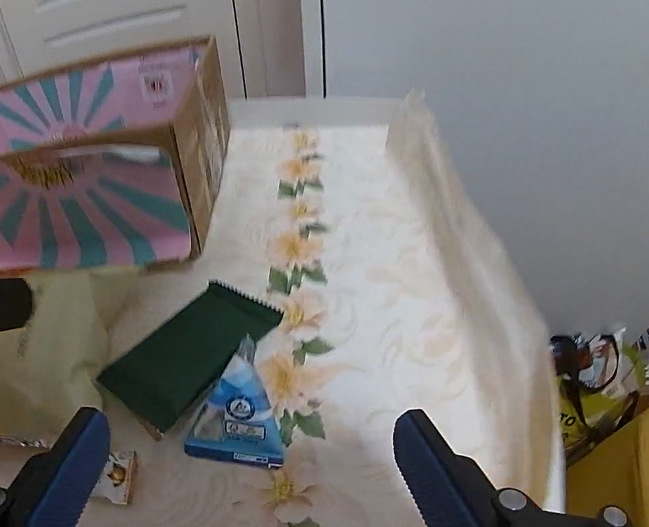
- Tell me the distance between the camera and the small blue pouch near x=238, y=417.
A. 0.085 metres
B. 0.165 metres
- B
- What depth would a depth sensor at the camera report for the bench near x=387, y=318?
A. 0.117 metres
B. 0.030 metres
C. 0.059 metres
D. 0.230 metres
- D
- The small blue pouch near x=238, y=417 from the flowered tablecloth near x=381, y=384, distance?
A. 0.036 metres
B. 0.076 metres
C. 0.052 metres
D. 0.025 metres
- B
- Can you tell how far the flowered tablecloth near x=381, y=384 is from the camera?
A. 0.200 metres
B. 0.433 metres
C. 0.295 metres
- A
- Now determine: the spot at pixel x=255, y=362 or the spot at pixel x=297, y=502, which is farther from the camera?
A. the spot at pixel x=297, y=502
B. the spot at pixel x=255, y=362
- B
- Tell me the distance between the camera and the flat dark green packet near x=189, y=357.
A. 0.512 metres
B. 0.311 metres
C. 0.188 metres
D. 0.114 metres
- C
